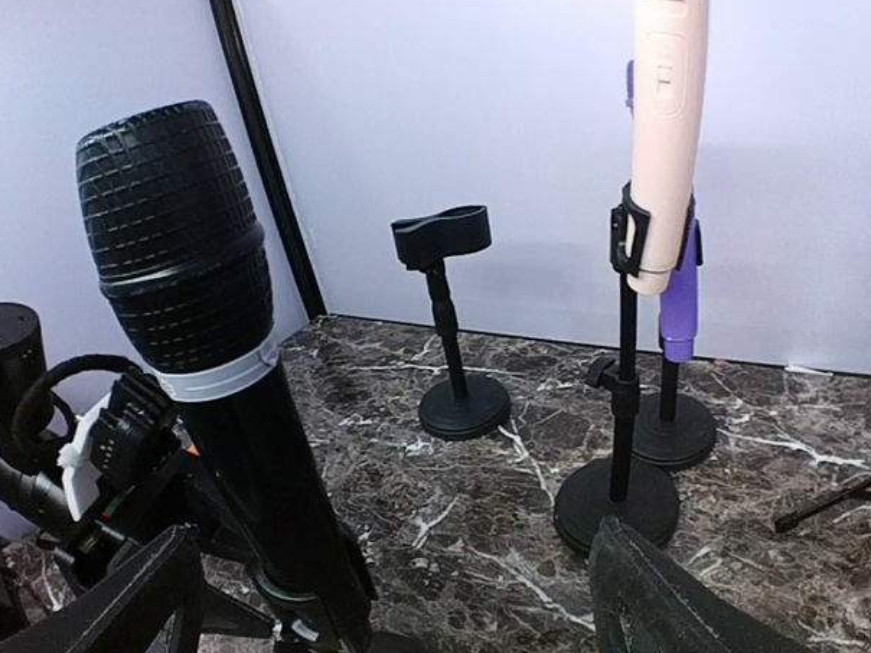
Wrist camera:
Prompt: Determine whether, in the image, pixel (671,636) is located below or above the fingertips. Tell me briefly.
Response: In the image, pixel (671,636) is below the fingertips.

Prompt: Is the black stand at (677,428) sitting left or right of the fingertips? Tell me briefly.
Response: right

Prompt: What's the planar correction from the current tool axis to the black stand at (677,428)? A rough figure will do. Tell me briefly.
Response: Shift 28 centimetres to the right and 20 centimetres down.

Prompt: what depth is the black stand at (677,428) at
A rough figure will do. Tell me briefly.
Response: 43 centimetres, roughly.

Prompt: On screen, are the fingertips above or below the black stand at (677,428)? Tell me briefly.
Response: In the image, the fingertips are below the black stand at (677,428).

